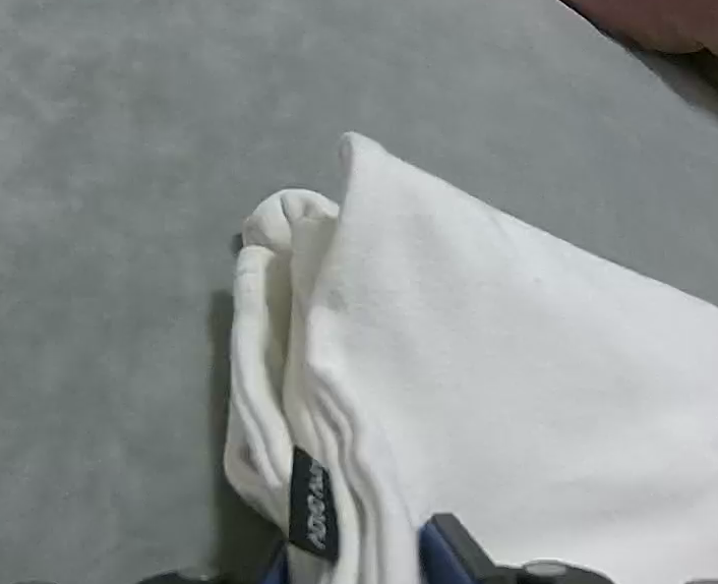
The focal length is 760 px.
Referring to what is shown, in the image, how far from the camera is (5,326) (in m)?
0.17

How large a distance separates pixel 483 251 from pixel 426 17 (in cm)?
21.6

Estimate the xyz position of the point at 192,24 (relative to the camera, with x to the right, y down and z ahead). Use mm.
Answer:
(-63, -102, 272)

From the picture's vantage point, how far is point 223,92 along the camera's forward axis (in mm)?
254

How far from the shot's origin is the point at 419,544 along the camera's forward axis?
5.18 inches

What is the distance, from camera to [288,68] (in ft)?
0.91

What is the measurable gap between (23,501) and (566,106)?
1.005ft

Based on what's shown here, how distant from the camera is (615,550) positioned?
0.16 meters

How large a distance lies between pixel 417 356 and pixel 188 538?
6.4 cm

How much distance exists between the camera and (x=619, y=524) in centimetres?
16.3

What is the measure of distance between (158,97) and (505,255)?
0.13m

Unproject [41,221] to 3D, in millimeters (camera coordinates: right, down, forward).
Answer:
(-84, -20, 190)

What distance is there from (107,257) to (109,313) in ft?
0.06

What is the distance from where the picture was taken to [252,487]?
0.15 metres

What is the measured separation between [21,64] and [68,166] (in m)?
0.05

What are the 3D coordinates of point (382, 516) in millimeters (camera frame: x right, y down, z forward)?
(4, 39, 130)

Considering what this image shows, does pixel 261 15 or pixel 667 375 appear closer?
pixel 667 375

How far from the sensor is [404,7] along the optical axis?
13.95 inches

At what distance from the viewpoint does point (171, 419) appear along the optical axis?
172 mm

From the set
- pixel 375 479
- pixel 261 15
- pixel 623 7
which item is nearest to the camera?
pixel 375 479

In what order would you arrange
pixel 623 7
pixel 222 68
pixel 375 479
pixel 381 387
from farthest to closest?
pixel 623 7 > pixel 222 68 > pixel 381 387 > pixel 375 479

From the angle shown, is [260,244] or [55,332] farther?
[260,244]
